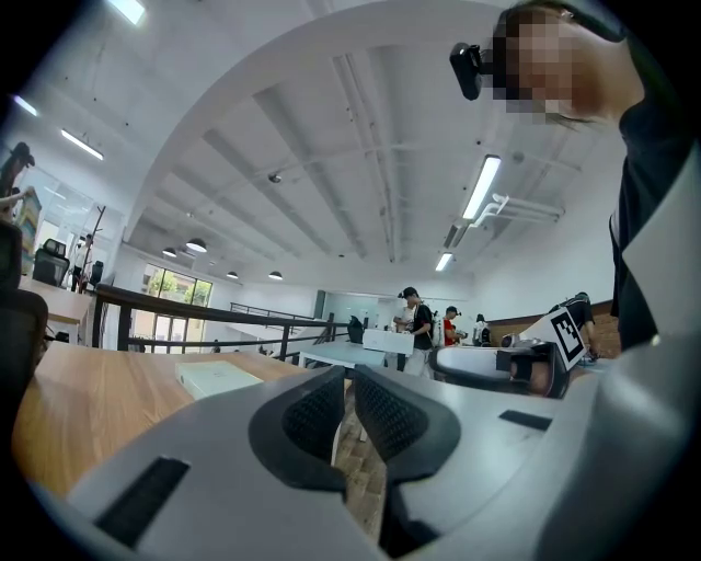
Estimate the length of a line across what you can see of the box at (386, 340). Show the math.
Real size ~ 65.1 cm
Opposite edges: (364, 337), (413, 345)
Size in the image = sqrt((413 - 364)**2 + (345 - 337)**2) = 50 px
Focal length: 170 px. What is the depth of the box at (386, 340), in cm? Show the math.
Depth = focal length * real size / size in the image = 170 * 65.1 / 50 = 221.3 cm
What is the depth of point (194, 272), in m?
5.710
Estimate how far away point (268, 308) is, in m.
6.959
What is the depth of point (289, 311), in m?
6.846
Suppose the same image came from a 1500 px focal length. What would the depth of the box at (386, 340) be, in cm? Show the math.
Depth = focal length * real size / size in the image = 1500 * 65.1 / 50 = 1953.0 cm
